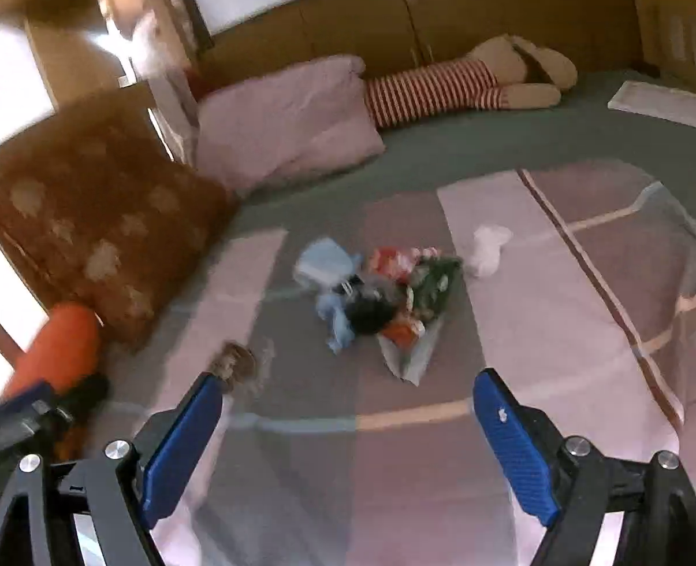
Compute the depth of the spot at 319,14 in camera coordinates. A rough figure will do.
1032 millimetres
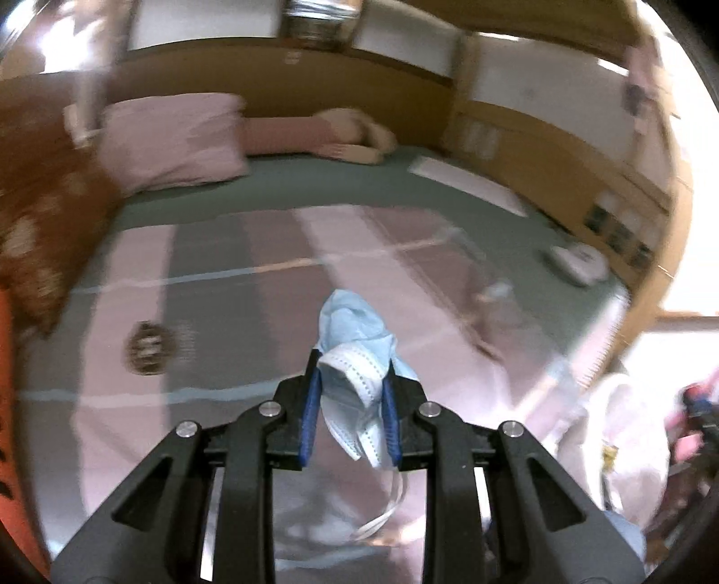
Compute the depth of the spot at 133,291 in camera coordinates. A rough figure will do.
335 millimetres
